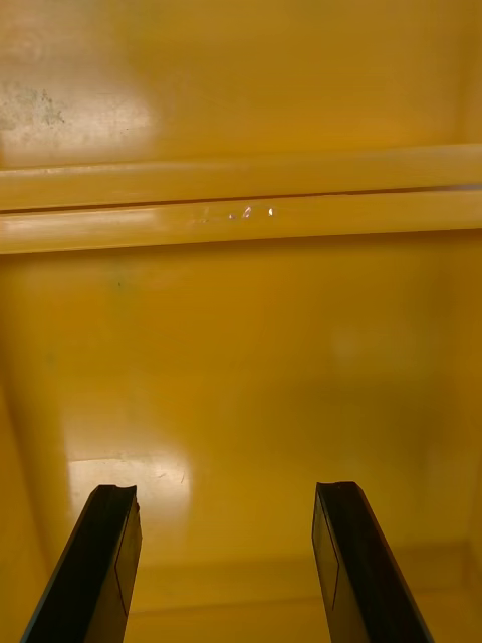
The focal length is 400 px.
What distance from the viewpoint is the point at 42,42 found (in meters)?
0.187

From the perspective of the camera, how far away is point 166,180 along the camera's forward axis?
147 millimetres

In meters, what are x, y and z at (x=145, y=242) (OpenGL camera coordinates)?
(-0.033, 0.027, -0.153)

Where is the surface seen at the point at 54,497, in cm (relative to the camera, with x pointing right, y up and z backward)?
(-11.7, -12.3, -25.9)

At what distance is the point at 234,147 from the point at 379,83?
79 mm

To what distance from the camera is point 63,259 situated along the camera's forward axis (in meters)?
0.216

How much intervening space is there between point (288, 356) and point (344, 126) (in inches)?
5.09

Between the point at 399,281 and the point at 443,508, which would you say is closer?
the point at 399,281

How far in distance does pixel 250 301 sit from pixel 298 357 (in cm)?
4.5

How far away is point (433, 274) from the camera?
225mm

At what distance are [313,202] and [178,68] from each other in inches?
4.17

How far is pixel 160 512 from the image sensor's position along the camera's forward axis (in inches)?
10.41

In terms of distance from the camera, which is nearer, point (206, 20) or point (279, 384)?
point (206, 20)

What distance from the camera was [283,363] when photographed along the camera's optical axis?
0.778ft

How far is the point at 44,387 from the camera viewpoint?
237 mm

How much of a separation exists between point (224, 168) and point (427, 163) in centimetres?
7.7

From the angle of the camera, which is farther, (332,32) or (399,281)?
(399,281)

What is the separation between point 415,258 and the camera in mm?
222

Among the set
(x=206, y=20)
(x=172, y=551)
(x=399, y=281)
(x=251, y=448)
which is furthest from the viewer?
(x=172, y=551)

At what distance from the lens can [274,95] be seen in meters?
0.198

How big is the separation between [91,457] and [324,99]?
248mm

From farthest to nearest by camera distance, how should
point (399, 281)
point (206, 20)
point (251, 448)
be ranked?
point (251, 448) → point (399, 281) → point (206, 20)

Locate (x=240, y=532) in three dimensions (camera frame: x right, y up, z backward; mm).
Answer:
(6, -153, -271)
